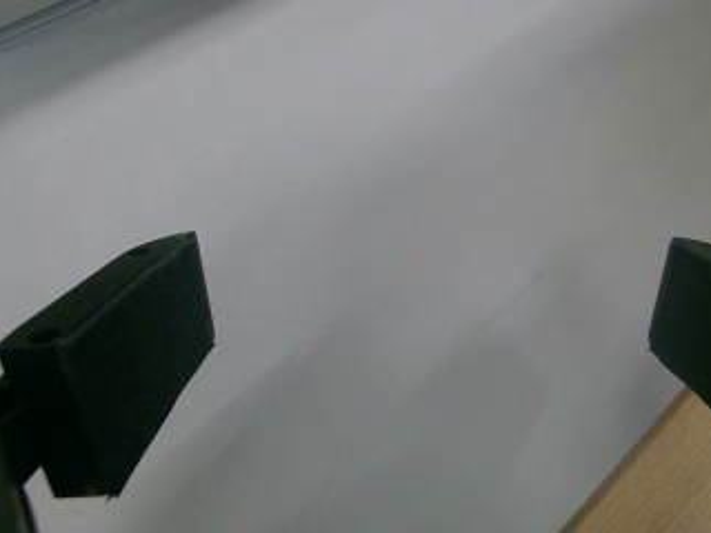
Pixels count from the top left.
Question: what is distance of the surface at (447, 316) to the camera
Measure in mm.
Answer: ~129 mm.

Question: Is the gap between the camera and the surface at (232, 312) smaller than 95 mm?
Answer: No.

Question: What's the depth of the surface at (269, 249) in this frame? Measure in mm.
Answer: ~144 mm.

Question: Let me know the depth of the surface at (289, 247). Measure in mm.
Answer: ~144 mm.

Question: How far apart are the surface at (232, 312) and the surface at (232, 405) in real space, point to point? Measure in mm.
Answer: ~26 mm.

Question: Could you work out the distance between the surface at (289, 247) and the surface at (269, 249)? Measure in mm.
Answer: ~6 mm.

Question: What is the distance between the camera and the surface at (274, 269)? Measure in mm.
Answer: ~141 mm.

